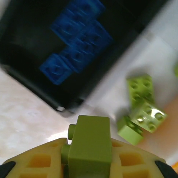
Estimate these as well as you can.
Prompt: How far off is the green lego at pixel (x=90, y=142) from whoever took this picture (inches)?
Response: 2.7

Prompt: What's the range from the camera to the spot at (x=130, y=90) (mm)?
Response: 200

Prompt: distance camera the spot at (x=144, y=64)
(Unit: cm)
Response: 21.0

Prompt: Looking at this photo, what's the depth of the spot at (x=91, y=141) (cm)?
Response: 7.0

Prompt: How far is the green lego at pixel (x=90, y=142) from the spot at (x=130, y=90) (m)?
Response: 0.144

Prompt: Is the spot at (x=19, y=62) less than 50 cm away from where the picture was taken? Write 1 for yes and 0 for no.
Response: 1

